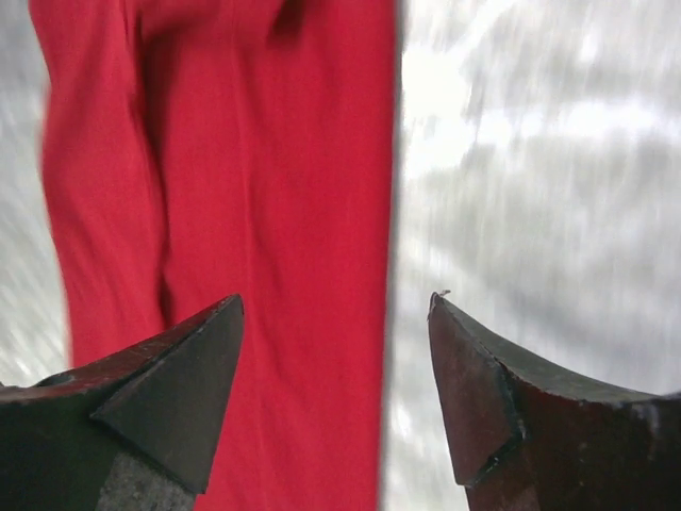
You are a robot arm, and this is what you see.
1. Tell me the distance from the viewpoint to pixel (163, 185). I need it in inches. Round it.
11 in.
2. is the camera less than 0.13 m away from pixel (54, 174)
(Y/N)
N.
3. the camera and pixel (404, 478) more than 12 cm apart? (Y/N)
Y.
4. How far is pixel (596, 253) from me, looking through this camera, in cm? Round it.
19 cm.
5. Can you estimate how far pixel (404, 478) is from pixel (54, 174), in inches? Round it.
13 in.
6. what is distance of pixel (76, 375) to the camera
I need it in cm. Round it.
8 cm.
